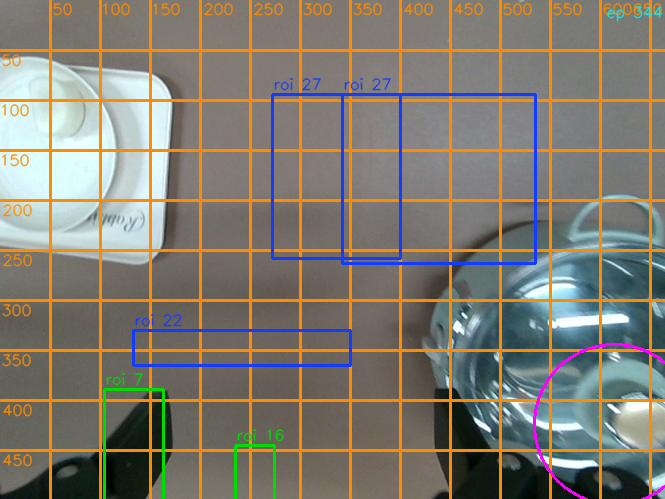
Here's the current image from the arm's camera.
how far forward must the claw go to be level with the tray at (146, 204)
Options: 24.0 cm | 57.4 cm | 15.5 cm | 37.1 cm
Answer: 37.1 cm
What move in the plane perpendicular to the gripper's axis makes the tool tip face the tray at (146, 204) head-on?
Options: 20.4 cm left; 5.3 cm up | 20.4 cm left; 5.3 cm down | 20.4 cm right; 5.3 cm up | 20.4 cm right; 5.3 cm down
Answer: 20.4 cm left; 5.3 cm up
